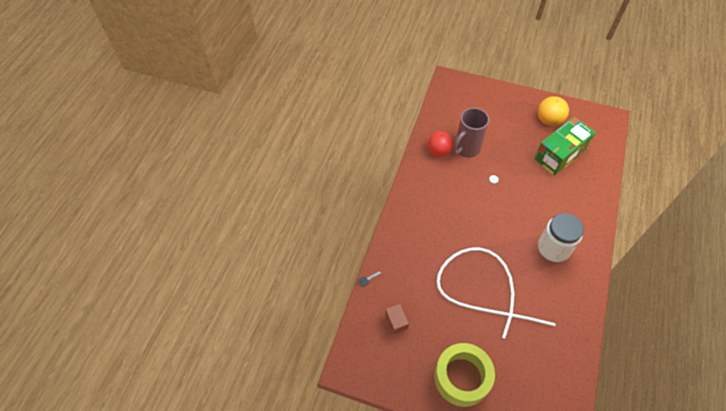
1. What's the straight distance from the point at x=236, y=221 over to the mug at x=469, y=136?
1.32 m
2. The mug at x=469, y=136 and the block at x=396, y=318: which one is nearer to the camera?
the block
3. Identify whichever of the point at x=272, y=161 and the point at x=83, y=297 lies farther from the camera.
the point at x=272, y=161
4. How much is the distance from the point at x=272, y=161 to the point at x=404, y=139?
0.62 m
